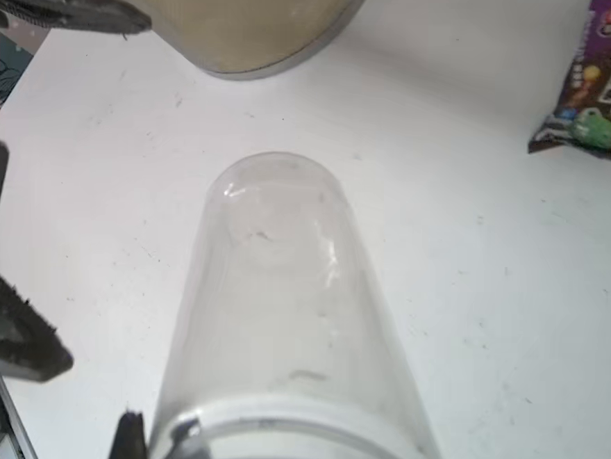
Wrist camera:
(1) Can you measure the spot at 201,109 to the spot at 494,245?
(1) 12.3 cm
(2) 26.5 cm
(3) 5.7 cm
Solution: 2
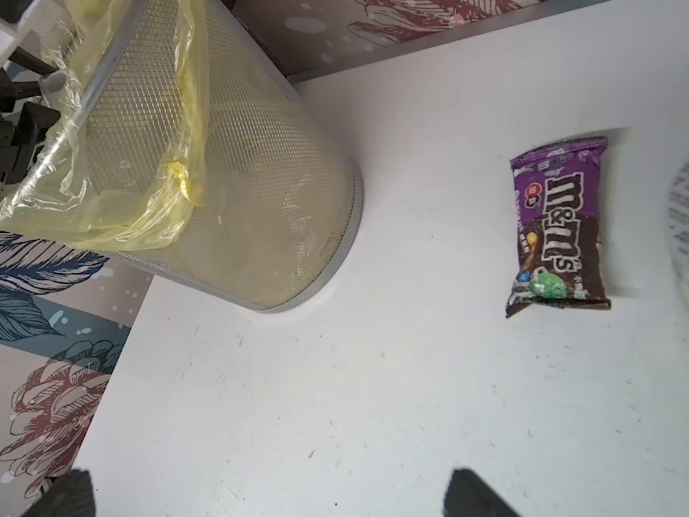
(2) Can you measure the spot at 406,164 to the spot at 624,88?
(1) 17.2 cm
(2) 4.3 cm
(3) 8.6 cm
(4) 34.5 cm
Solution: 1
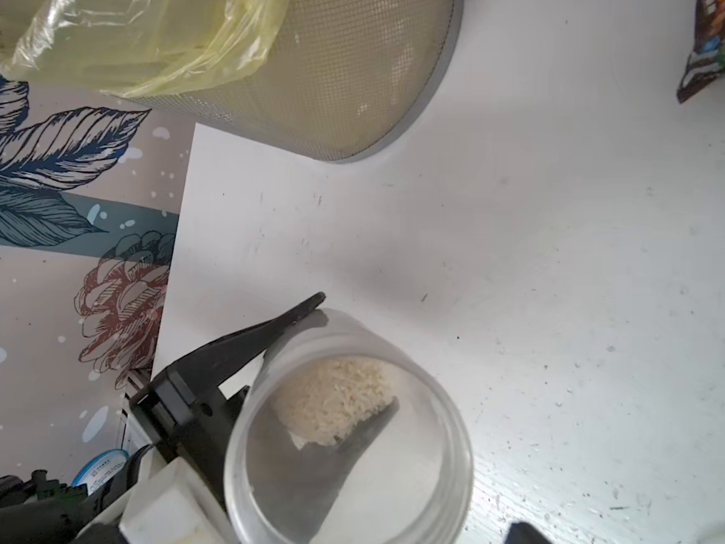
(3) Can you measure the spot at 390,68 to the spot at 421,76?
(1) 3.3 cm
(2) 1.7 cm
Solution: 1
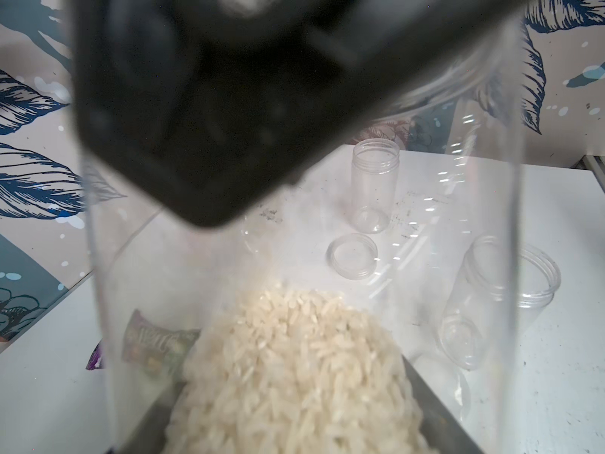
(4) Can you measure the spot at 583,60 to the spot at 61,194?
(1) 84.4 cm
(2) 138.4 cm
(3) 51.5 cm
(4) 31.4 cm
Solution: 1
